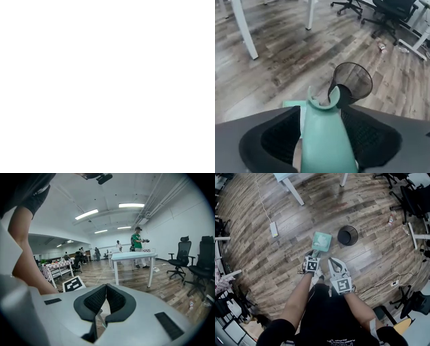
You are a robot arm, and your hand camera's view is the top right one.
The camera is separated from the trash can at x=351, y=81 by 77.7 centimetres.
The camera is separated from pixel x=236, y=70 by 70.8 centimetres.
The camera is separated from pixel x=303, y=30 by 107.7 centimetres.
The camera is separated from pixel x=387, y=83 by 93.4 centimetres.
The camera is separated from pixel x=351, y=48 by 106.9 centimetres.
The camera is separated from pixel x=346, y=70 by 68.9 centimetres.
